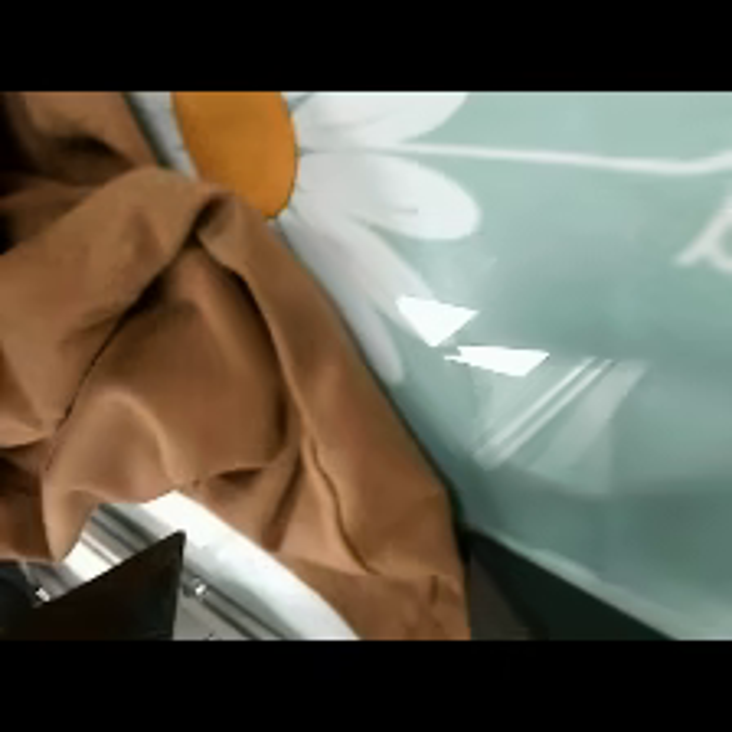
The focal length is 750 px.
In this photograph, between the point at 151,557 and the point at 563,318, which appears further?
the point at 151,557

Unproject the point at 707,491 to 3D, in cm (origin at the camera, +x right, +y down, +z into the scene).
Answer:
(6.4, 1.4, 12.4)

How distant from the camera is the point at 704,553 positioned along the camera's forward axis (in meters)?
0.131

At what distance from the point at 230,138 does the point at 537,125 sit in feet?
0.236

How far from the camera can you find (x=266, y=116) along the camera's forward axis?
0.484 feet

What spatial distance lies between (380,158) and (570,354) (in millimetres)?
48

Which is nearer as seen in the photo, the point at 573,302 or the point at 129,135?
the point at 573,302

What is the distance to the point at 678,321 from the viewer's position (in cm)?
11.1

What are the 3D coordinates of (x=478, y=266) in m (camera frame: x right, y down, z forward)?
(0.028, -0.025, 0.132)

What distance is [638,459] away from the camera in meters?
0.130

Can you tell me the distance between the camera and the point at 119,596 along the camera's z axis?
0.149 meters

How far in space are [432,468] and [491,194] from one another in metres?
0.071

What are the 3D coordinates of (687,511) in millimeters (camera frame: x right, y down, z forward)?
(63, 18, 129)

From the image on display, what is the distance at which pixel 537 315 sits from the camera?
0.423ft

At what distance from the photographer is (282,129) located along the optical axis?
0.482 ft

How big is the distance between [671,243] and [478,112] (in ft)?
0.115

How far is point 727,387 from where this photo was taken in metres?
0.111

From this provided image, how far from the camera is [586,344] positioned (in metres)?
0.125

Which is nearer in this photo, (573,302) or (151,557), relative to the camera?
(573,302)
